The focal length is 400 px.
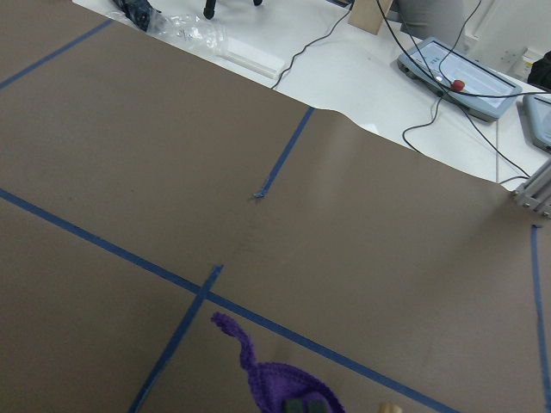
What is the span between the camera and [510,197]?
60.8cm

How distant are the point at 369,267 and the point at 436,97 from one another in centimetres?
65.2

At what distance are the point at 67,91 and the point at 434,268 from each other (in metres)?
0.577

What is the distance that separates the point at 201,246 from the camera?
463 mm

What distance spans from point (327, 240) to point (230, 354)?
185 millimetres

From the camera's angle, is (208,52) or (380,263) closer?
(380,263)

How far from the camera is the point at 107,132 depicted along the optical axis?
0.559m

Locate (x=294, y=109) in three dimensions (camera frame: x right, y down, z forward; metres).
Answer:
(0.030, -0.164, 0.664)

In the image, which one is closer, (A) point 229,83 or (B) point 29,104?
(B) point 29,104

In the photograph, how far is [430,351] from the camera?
424mm

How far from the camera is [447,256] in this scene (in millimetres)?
512

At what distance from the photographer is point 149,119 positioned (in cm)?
59.1

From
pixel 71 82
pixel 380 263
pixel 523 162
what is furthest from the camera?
pixel 523 162

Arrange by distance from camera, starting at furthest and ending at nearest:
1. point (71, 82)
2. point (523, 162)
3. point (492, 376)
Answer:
point (523, 162), point (71, 82), point (492, 376)

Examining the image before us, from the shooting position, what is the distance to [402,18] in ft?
4.165

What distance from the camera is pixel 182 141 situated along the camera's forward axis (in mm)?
572

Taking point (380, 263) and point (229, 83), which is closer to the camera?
point (380, 263)

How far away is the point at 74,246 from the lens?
437mm

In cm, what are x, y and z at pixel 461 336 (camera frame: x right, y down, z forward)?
(20.4, 14.1, 44.0)

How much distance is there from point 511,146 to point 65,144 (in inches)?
34.64

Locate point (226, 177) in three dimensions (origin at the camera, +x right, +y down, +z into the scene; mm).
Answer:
(-66, -42, 540)

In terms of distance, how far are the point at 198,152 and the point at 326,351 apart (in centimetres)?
31.6

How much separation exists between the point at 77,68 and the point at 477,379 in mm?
702
